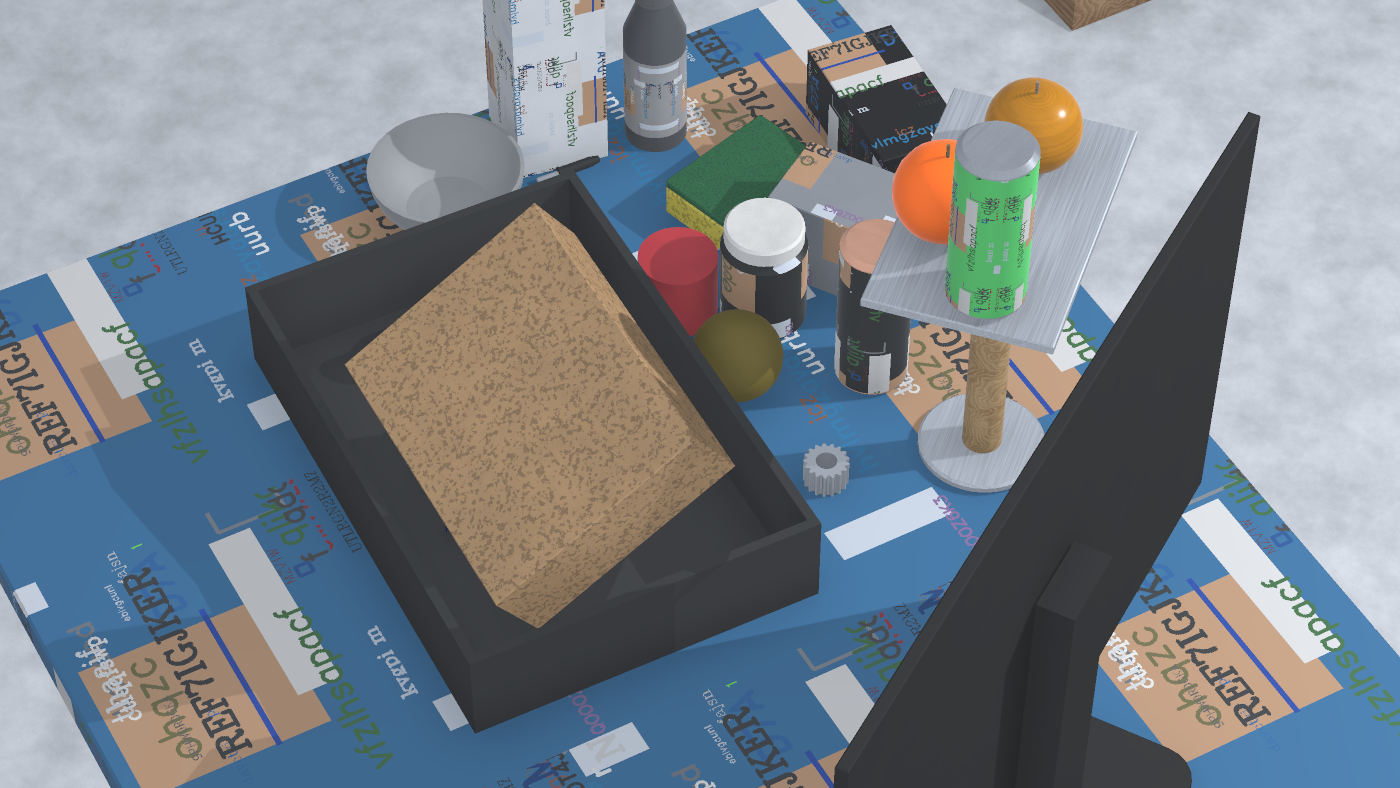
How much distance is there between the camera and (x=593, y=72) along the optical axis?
2689 mm

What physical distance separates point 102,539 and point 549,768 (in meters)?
0.372

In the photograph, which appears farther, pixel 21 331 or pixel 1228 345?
pixel 1228 345

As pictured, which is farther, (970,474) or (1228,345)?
(1228,345)

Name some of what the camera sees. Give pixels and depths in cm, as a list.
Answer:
- plug (572, 166): 274.2 cm
- can (991, 219): 225.1 cm

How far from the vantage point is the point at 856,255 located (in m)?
2.504

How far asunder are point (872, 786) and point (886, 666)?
515 mm

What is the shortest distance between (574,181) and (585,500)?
0.356 metres

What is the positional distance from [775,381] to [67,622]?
526mm

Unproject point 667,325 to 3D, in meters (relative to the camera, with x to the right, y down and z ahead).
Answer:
(-0.023, -0.048, 2.548)

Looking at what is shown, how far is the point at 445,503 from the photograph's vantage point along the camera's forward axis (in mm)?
2406

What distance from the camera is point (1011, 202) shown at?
2241 mm

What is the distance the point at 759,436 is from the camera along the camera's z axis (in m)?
2.471

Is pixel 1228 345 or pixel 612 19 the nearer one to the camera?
pixel 1228 345

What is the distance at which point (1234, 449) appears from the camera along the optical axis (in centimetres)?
368.1

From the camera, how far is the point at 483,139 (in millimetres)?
2728

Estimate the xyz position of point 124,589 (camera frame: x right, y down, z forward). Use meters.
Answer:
(-0.396, 0.134, 2.476)

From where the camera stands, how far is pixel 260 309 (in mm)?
2550
